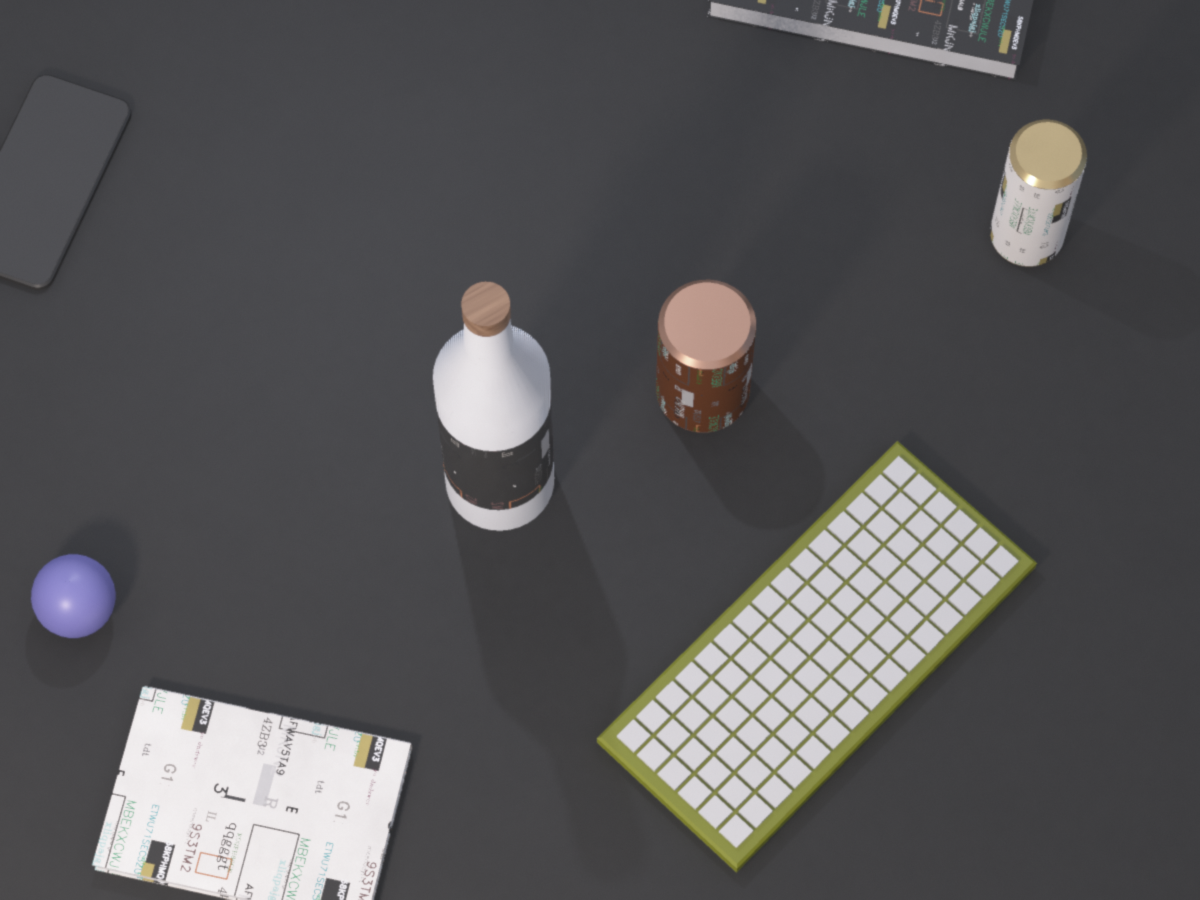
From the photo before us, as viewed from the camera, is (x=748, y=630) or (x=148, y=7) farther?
(x=148, y=7)

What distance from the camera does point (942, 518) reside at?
2375 mm

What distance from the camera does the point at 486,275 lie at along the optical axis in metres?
2.462

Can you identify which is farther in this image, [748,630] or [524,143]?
[524,143]

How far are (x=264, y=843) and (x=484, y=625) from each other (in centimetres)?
21.4

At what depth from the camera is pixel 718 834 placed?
90.36 inches

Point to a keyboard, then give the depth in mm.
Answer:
(816, 655), 2338 mm

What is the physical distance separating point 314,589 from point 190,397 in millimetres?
170

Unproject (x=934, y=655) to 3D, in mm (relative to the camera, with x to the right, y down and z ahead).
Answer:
(228, 140, 2341)

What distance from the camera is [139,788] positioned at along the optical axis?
90.89 inches

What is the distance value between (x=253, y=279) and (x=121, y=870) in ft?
1.454

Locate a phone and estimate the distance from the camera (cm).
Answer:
(53, 174), 248.3 cm

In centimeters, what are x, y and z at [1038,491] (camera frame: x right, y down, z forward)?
(30.6, 2.9, 240.0)

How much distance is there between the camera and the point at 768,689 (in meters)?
2.330

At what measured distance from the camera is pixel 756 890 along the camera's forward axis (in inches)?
90.37

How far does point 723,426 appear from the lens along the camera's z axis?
241.0 cm

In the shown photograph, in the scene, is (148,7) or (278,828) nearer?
(278,828)

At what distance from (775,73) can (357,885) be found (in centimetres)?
67.8

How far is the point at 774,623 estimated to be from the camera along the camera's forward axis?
2.350 m
